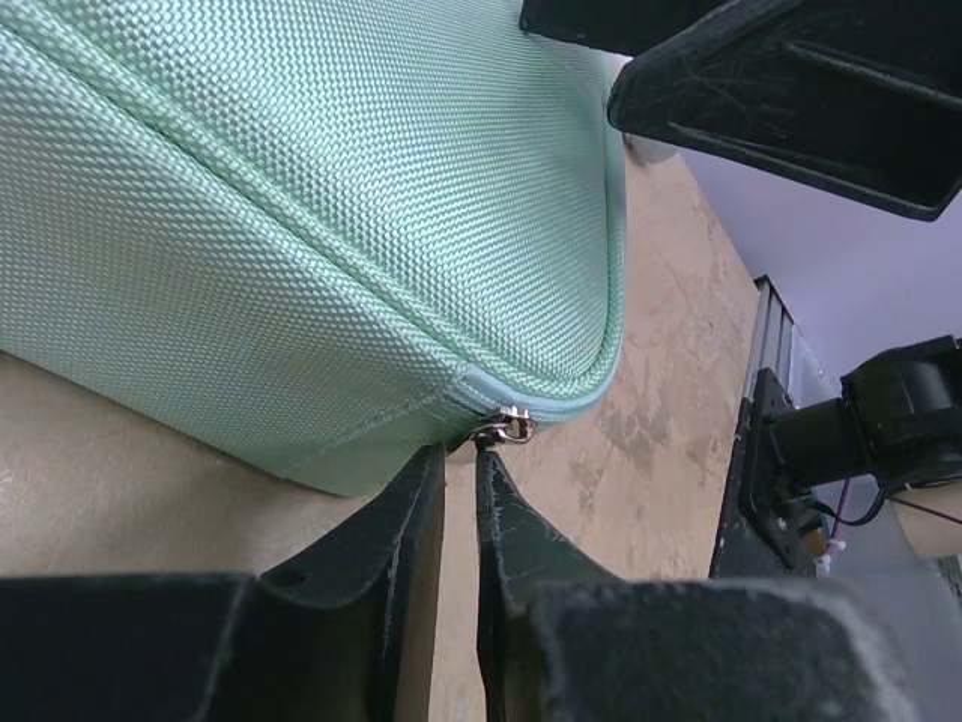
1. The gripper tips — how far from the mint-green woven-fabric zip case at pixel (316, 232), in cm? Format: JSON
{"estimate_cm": 6.8}
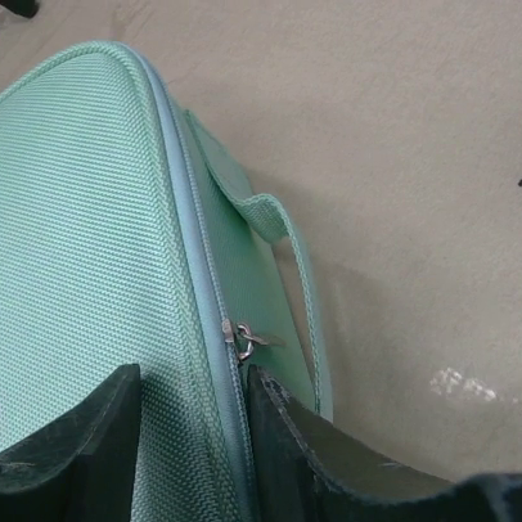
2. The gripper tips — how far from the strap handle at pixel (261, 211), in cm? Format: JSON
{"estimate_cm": 6.6}
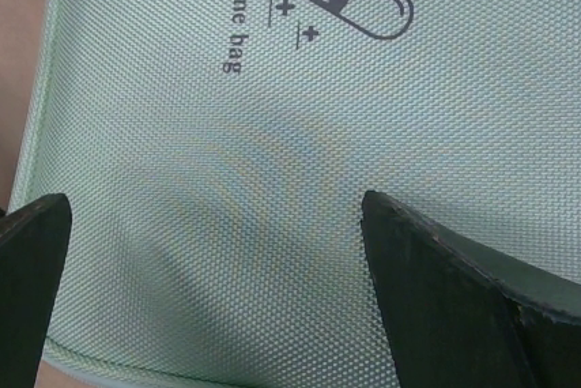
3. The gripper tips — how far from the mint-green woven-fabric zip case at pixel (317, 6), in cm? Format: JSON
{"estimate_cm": 7.0}
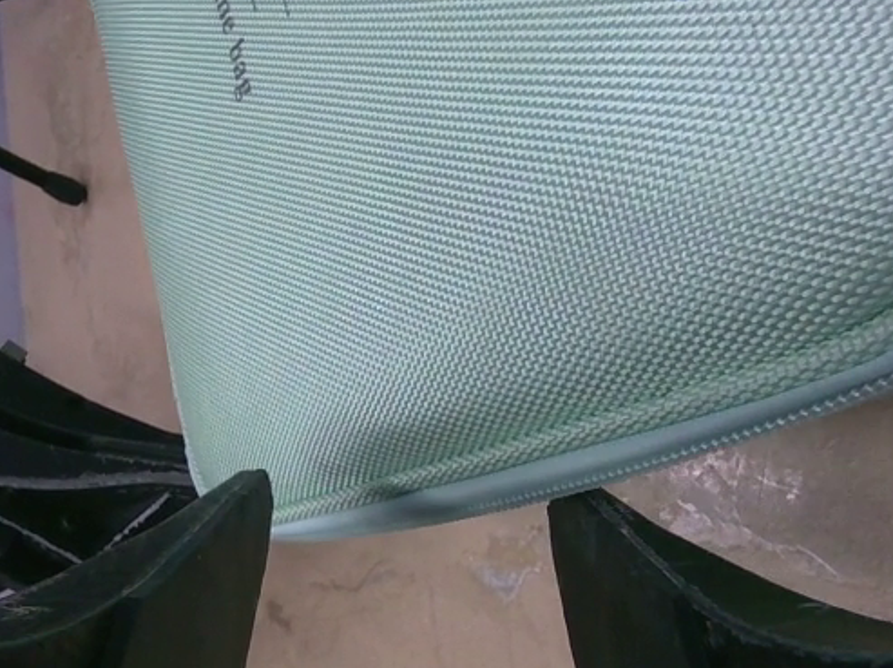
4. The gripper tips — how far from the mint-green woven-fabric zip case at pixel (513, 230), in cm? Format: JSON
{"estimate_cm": 5.9}
